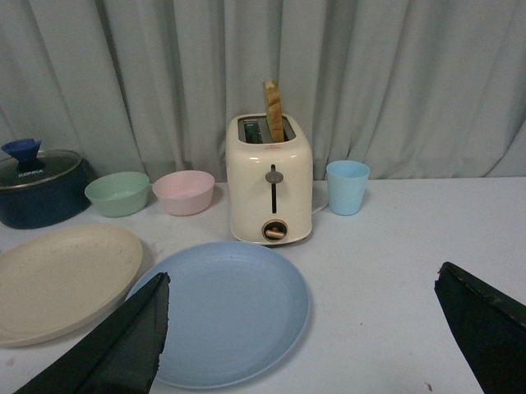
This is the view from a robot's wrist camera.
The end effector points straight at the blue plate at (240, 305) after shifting 3.9 cm to the left and 25.8 cm down.
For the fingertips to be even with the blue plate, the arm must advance 22.1 cm.
